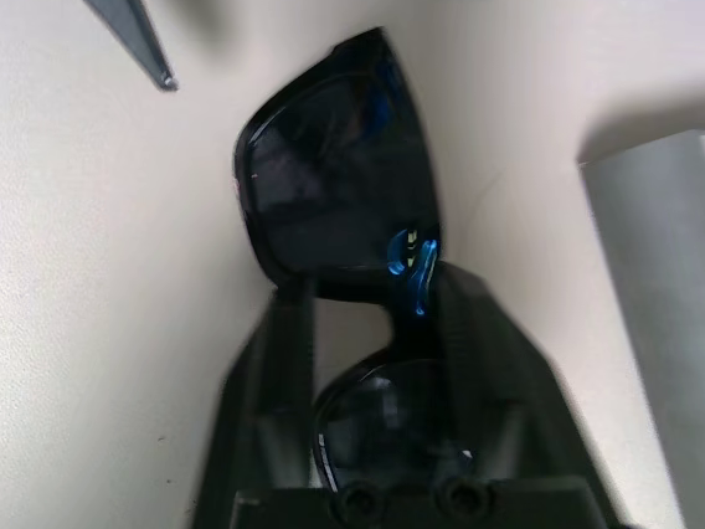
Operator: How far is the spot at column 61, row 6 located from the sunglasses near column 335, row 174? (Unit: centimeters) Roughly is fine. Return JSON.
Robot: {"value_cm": 9}
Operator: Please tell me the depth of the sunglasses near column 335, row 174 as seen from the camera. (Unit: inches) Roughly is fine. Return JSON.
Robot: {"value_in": 5}
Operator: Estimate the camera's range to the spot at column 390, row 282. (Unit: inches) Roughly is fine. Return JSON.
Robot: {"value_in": 5}
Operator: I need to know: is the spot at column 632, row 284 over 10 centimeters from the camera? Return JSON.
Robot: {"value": true}
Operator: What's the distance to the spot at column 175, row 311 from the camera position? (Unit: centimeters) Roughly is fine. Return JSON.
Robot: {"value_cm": 13}
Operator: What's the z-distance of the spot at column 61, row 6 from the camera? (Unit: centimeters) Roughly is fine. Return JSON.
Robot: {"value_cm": 13}
